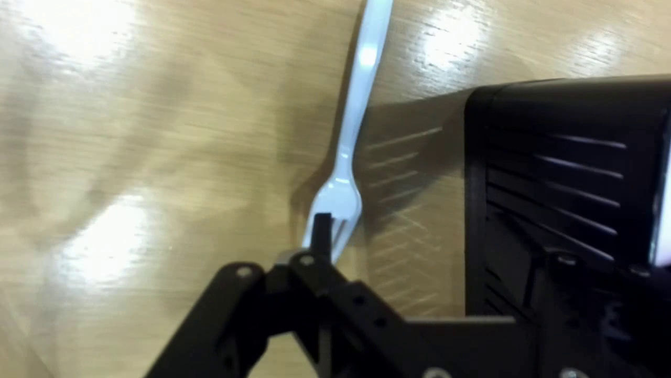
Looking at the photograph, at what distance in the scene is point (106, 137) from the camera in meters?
0.16

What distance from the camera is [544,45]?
0.652 feet

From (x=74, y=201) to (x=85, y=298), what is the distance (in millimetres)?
46

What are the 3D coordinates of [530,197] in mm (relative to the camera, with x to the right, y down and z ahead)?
(74, 3, 150)

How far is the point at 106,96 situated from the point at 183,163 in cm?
3.9

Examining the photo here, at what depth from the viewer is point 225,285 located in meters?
0.11

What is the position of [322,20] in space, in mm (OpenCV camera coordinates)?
(-7, -74, 168)

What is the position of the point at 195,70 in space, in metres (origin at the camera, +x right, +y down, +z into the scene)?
(-0.060, -0.050, 0.161)

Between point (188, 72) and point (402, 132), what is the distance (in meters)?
0.10

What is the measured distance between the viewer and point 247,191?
0.18 metres

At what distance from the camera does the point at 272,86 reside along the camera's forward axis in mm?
171

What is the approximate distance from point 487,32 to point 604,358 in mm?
161

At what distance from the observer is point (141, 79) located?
6.17 inches

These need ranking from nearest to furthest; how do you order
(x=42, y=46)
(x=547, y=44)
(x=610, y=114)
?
1. (x=610, y=114)
2. (x=42, y=46)
3. (x=547, y=44)

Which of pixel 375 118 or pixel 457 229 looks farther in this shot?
pixel 457 229

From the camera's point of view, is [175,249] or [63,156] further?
[175,249]

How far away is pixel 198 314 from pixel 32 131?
0.382 ft

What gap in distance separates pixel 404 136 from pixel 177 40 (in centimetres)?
11.0

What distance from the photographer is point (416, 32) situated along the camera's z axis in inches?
7.05

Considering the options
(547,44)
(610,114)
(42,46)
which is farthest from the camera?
(547,44)

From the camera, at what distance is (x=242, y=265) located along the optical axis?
114 mm

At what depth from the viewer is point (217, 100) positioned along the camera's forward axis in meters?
0.17
